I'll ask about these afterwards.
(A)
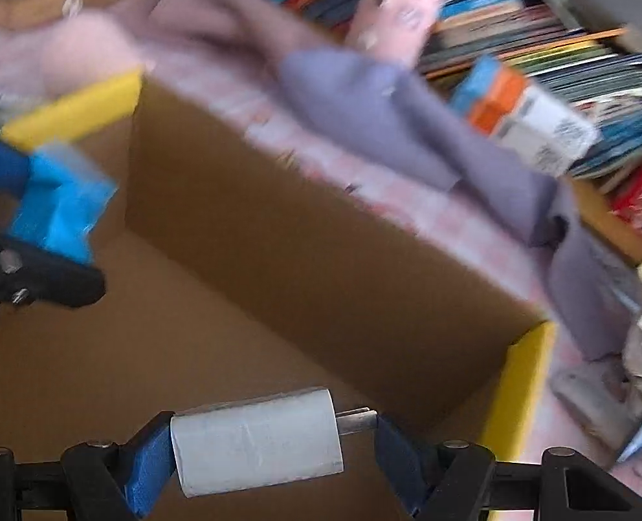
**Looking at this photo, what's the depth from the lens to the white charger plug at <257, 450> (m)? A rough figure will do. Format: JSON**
{"value_m": 0.12}

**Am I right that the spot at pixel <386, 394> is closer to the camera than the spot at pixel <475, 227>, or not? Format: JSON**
{"value": true}

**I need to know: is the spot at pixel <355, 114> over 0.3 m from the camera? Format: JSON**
{"value": true}

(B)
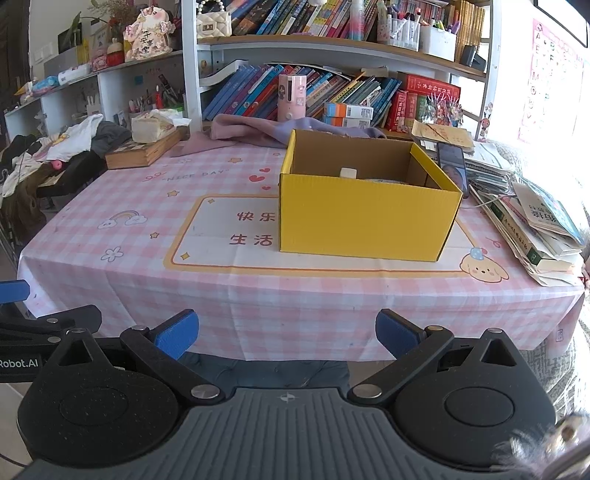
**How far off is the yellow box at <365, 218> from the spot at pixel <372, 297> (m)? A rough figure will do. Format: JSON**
{"value_m": 0.10}

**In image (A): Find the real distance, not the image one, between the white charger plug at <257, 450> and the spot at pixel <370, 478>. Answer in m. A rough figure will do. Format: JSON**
{"value_m": 0.14}

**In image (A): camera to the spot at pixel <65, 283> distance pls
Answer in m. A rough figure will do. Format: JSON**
{"value_m": 0.14}

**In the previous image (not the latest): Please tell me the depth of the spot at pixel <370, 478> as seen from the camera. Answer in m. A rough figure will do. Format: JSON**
{"value_m": 0.24}

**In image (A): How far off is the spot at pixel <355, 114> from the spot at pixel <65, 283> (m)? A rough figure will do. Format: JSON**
{"value_m": 0.34}

